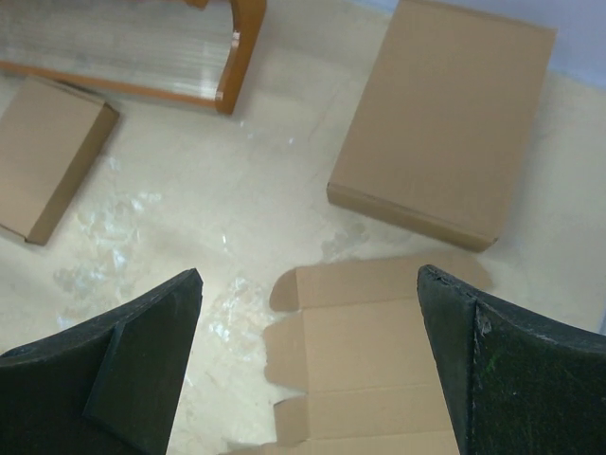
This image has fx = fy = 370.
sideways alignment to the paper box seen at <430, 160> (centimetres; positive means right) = +13.0
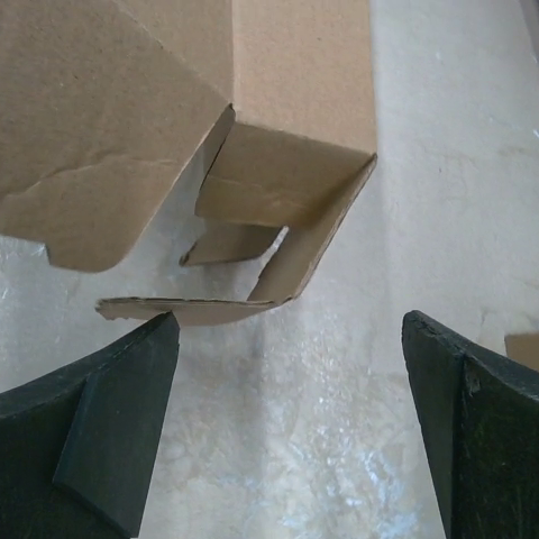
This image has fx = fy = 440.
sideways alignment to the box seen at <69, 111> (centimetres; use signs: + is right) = -4.0
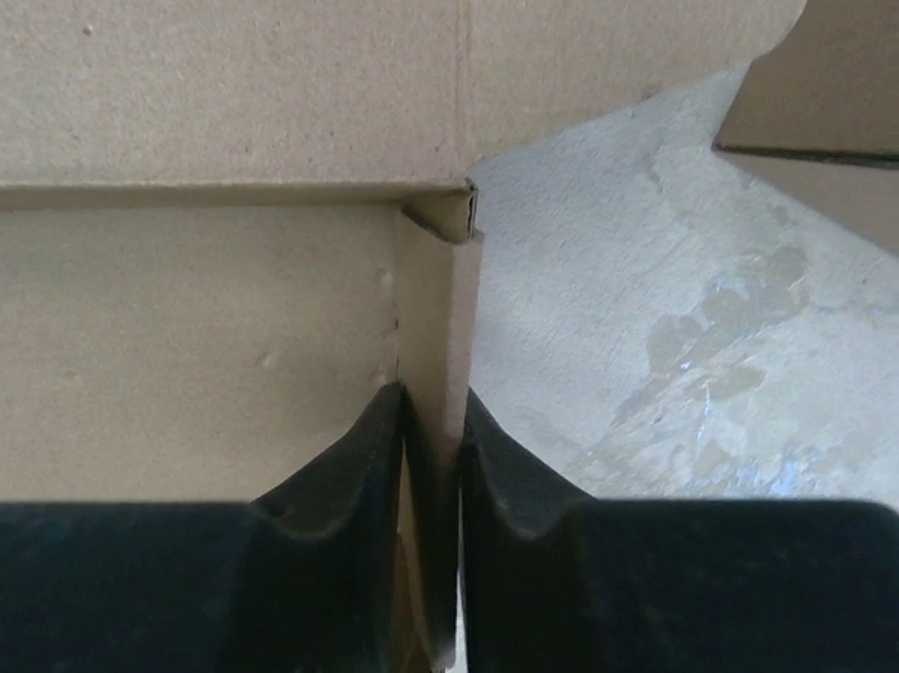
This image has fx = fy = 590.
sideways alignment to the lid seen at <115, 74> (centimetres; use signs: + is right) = -3.8
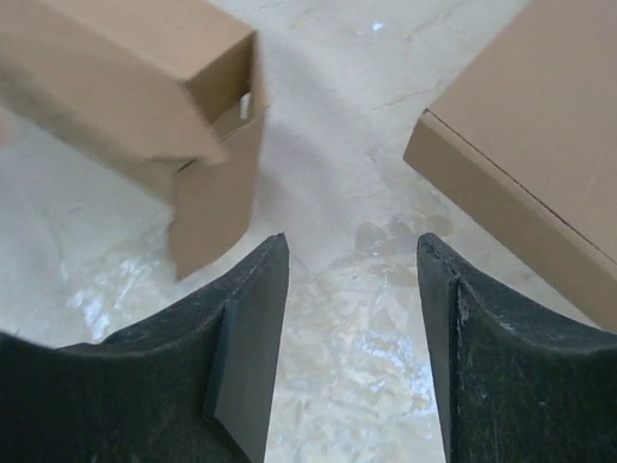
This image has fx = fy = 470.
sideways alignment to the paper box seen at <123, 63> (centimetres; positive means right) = -9.2
